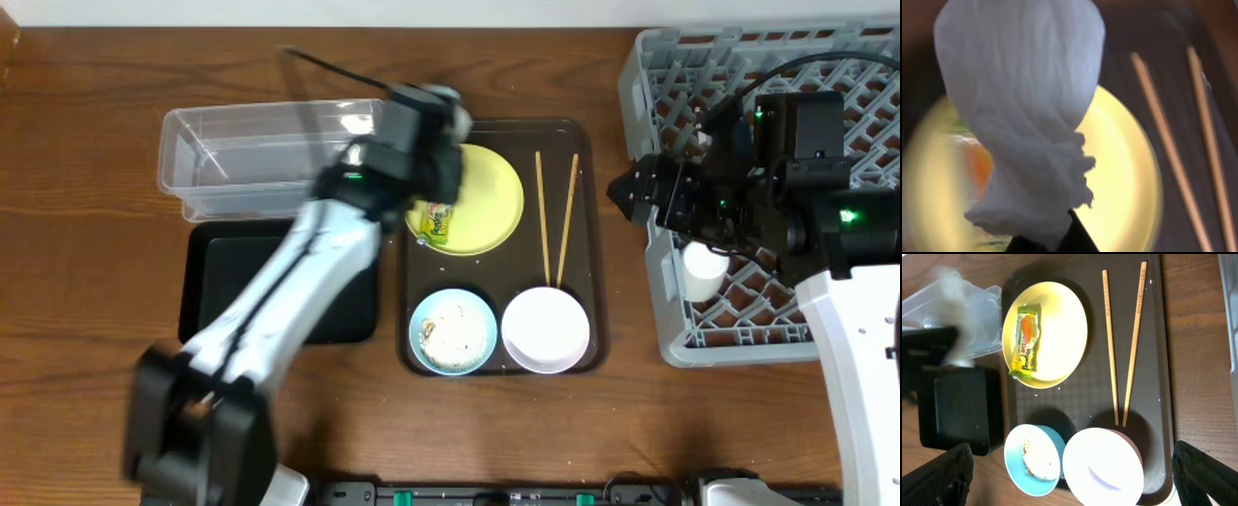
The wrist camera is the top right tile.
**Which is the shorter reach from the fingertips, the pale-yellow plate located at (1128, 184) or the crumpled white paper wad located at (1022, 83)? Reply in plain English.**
The crumpled white paper wad is closer.

